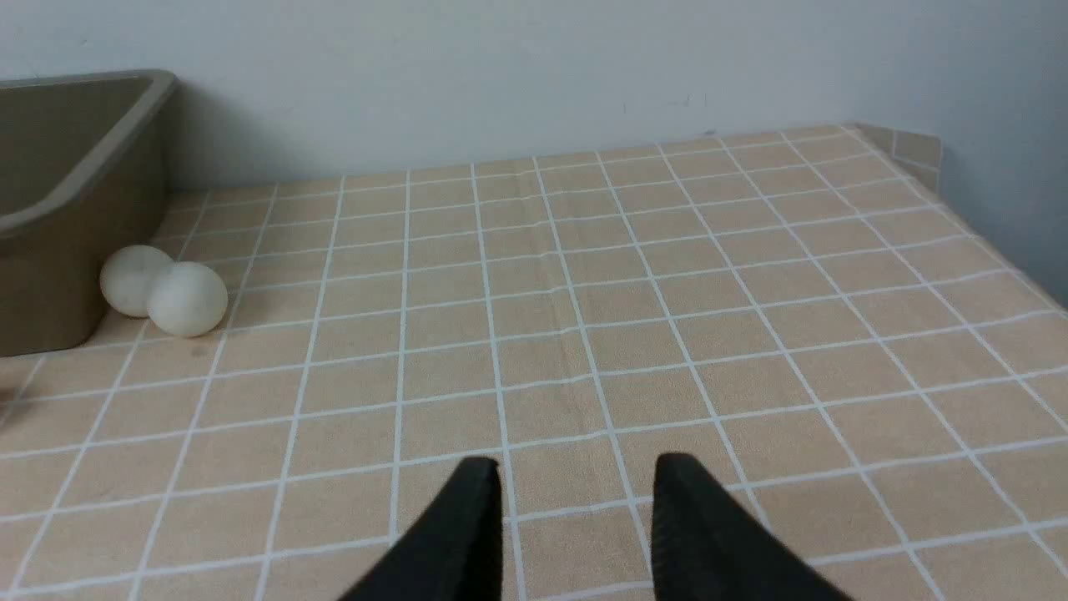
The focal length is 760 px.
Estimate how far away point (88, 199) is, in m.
0.38
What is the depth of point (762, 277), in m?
0.42
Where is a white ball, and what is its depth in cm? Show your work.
Location: (187, 299)
Edge pixels: (174, 335), (203, 265)
Apparent size = √((203 − 174)² + (335 − 265)²) = 76 px
Real size ≈ 3.9 cm
Depth = focal length × real size ÷ apparent size = 760 × 3.9 ÷ 76 = 39.0 cm
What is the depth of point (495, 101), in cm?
54.9
